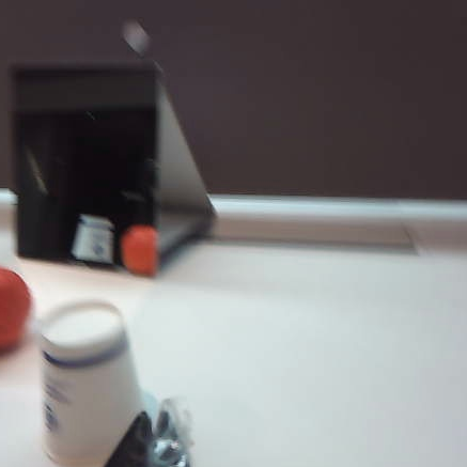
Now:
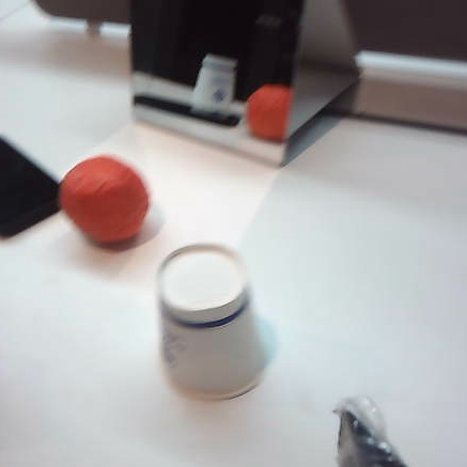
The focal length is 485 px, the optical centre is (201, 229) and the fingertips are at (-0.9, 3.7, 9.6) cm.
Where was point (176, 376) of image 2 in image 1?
[59, 447]
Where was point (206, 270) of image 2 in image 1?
[87, 320]
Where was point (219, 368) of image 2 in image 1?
[101, 420]
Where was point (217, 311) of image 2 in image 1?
[96, 345]
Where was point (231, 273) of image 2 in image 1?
[110, 319]
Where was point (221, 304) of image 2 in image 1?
[100, 338]
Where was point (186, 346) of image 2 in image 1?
[67, 397]
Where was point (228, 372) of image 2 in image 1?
[110, 426]
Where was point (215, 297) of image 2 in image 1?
[95, 335]
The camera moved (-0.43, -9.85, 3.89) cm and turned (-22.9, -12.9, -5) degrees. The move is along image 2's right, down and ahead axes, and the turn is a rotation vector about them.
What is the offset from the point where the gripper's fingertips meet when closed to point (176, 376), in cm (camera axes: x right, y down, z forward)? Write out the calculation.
Match in image 1: (59, 447)
Lens distortion: small
Corrected for the turn = (59, 447) rotated by (22.9, 12.9, 5) degrees = (172, 229)
Shift in y = 229 - 376 = -147 px
Pixels from centre = 229 - 229 = 0 px
Depth = (focal length * move down - pixels from centre * move ahead) / shift = (485 * (-9.85) - 0 * 3.89) / (-147) = (-4777.25 - 0) / (-147) = -4777.25 / (-147) = 32.5 cm
Right of the camera = (x - centre x) * depth / focal length = (176 - 201) * 32.5 / 485 = -1.7 cm
Down from the camera = (y - centre y) * depth / focal length = (376 - 229) * 32.5 / 485 = 9.9 cm
Offset = (right, down, depth) - fingertips = (-1.7, 9.9, 32.5) - (-0.9, 3.7, 9.6) = (-0.8, 6.2, 22.9) cm
Would closing now pinch that exact spot? no
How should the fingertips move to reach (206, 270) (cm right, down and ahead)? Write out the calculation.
Match in image 1: (87, 320)
Lens distortion: small
Corrected for the turn = (87, 320) rotated by (22.9, 12.9, 5) degrees = (200, 118)
Shift in y = 118 - 270 = -152 px
Pixels from centre = 118 - 229 = -111 px
Depth = (focal length * move down - pixels from centre * move ahead) / shift = (485 * (-9.85) - (-111) * 3.89) / (-152) = (-4777.25 - (-431.79)) / (-152) = -4345.46 / (-152) = 28.6 cm
Right of the camera = (x - centre x) * depth / focal length = (206 - 201) * 28.6 / 485 = 0.3 cm
Down from the camera = (y - centre y) * depth / focal length = (270 - 229) * 28.6 / 485 = 2.4 cm
Offset = (right, down, depth) - fingertips = (0.3, 2.4, 28.6) - (-0.9, 3.7, 9.6) = (1.2, -1.3, 19.0) cm
Would closing now pinch that exact spot? no
